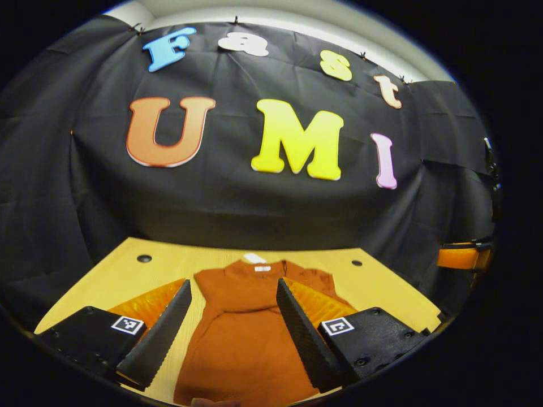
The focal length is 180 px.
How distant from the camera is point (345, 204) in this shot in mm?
739

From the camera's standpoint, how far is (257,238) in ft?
2.293

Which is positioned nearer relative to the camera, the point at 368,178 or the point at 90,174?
the point at 90,174

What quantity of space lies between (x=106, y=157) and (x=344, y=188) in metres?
0.952

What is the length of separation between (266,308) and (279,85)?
2.697ft

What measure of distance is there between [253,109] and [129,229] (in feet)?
2.397

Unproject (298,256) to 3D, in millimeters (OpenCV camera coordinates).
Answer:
(119, 247, 713)

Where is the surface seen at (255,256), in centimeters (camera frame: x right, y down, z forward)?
(-5.5, 23.2, 67.1)

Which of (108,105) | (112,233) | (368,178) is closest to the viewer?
(108,105)

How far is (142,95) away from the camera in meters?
0.429

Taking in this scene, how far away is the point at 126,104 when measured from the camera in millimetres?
416

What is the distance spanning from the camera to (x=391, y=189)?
2.607 ft

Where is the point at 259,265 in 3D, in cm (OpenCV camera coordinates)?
(-3.6, 24.7, 59.7)

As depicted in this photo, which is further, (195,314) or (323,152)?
(323,152)

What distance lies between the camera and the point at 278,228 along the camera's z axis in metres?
0.702

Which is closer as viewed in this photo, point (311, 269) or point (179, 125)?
point (179, 125)

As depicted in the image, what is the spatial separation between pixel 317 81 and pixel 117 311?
91.0cm

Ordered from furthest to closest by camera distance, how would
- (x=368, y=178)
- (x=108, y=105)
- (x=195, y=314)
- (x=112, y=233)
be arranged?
1. (x=368, y=178)
2. (x=112, y=233)
3. (x=108, y=105)
4. (x=195, y=314)

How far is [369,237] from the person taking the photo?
0.864m

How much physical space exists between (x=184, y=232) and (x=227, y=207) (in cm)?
20.7

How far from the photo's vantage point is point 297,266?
615 millimetres

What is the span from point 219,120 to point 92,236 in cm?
74.1

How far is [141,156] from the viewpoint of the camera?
1.609 feet
